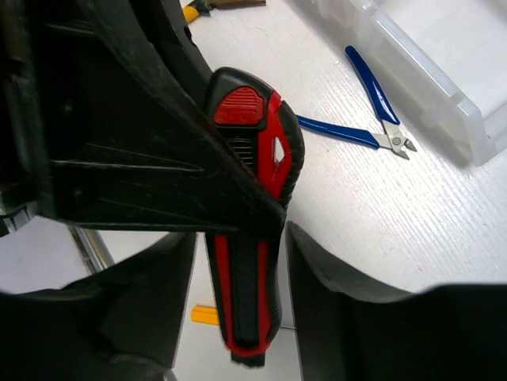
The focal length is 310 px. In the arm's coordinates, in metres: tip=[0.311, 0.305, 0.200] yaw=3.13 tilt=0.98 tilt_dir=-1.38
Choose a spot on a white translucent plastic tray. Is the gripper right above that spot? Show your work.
White translucent plastic tray: pixel (444, 87)
Going straight down, the gripper lands at: (240, 229)
Gap right in the image ≈ 0.117 m
Gap up in the image ≈ 0.096 m
Image right, in the arm's axes = (cos(yaw), sin(yaw)) = (cos(3.13), sin(3.13)) = (-1.000, 0.012)
Image up, in the arm's axes = (-sin(yaw), cos(yaw)) = (-0.012, -1.000)
Move = gap right · image right + gap up · image up = 0.117 · (-1.000, 0.012) + 0.096 · (-0.012, -1.000) = (-0.118, -0.095) m
Target = tip + move = (0.311, 0.305) + (-0.118, -0.095) = (0.193, 0.210) m
Length of the move = √((-0.118)² + (-0.095)²) = 0.151 m
Lined up (within 0.02 m)? 0.151 ≥ 0.02, so no
